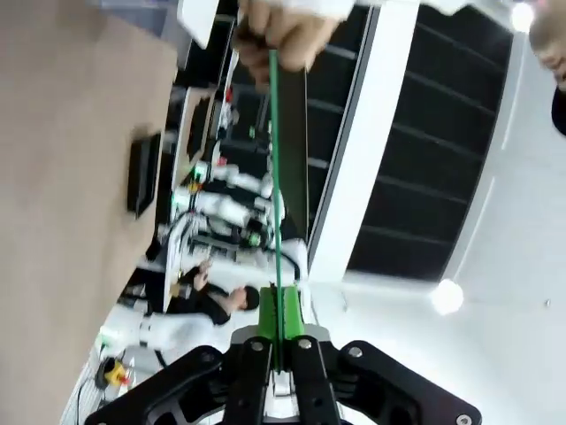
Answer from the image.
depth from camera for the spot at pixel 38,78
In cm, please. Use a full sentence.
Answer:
Relative to the camera, the spot at pixel 38,78 sits at a depth of 25.1 cm.
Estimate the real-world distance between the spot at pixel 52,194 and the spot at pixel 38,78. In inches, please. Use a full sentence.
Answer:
The distance of the spot at pixel 52,194 from the spot at pixel 38,78 is about 6.2 in.
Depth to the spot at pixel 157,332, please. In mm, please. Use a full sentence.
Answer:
Seen from the camera, the spot at pixel 157,332 lies at a depth of 890 mm.
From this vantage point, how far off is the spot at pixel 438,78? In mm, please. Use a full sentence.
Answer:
Seen from the camera, the spot at pixel 438,78 lies at a depth of 4290 mm.
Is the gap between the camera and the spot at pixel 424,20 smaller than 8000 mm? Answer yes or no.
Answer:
yes
